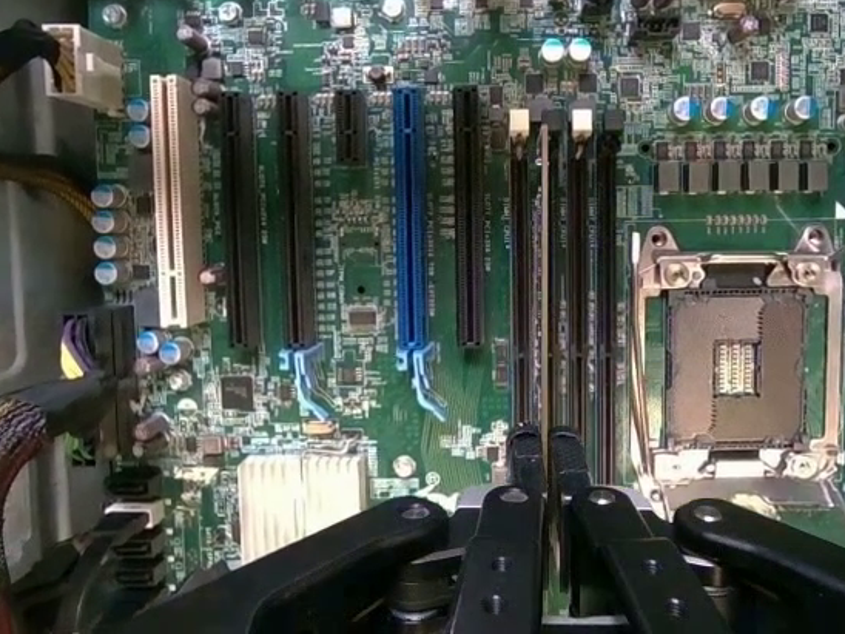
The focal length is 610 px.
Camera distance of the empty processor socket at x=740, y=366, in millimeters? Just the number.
218
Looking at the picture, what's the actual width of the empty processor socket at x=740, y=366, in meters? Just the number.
0.049
